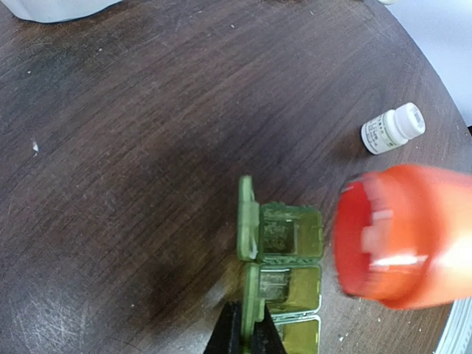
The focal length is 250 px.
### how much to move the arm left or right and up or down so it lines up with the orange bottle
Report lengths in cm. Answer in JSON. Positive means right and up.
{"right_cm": 4.4, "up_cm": 5.3}

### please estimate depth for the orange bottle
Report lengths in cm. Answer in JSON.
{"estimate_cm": 5.9}

